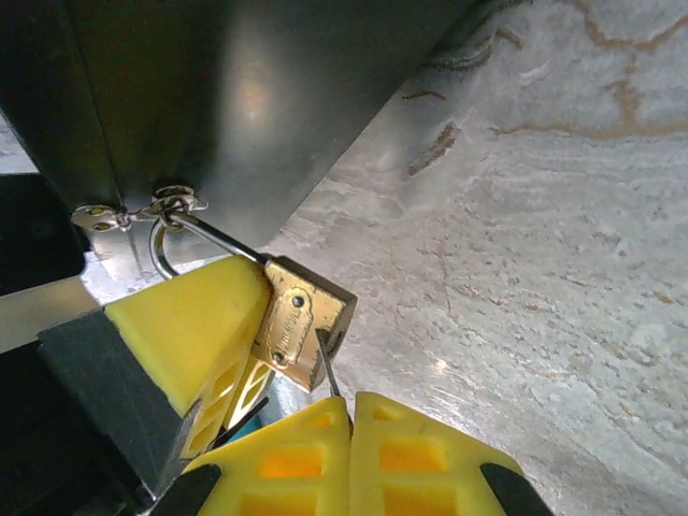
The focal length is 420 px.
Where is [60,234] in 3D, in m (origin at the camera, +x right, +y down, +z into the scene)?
(-0.107, -0.009, 0.156)

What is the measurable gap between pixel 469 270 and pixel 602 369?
0.04m

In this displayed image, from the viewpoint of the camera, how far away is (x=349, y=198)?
0.17 metres

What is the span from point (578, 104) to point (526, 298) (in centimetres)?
4.5

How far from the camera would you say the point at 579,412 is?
0.10 meters

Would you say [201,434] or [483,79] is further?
[201,434]

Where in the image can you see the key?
(326,368)

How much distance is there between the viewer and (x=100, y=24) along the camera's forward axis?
62 millimetres

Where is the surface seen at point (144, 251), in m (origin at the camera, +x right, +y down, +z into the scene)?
(-0.077, -0.003, 0.160)

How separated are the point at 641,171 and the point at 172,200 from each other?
0.382 feet

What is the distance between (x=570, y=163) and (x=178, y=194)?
10.3cm

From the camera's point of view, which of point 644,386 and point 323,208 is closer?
point 644,386

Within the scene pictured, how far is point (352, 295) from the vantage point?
11.2 centimetres

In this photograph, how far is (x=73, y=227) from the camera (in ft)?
0.52

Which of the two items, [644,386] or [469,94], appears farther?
[469,94]

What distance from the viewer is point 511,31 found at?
3.65 inches

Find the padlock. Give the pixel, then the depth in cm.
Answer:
(304, 327), 11.3 cm

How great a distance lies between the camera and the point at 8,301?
144 mm

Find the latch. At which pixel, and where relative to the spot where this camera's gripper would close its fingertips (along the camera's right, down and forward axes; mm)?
(161, 204), offset (-56, -51, 31)

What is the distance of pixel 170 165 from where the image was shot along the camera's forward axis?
10.9cm
